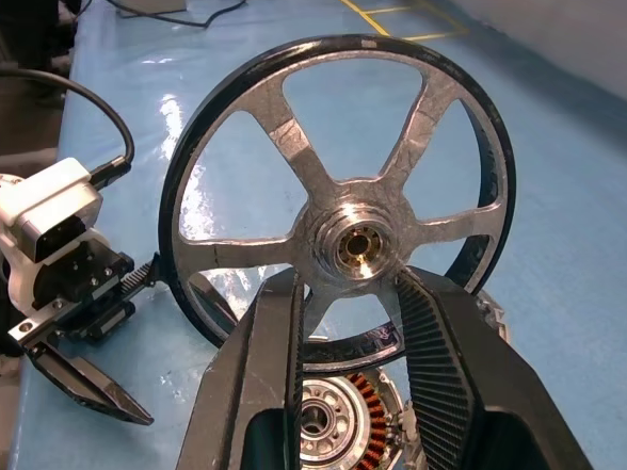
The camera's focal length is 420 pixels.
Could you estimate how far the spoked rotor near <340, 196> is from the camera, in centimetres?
Roughly 9.7 centimetres from the viewpoint.
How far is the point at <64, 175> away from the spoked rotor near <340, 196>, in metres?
It's about 0.187 metres.
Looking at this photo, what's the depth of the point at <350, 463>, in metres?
The point at <350, 463> sits about 0.223 metres away.
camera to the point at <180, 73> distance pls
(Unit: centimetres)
It's 59.0 centimetres away.
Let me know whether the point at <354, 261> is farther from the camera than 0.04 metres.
Yes
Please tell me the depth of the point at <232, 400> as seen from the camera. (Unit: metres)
I'd say 0.061 metres.
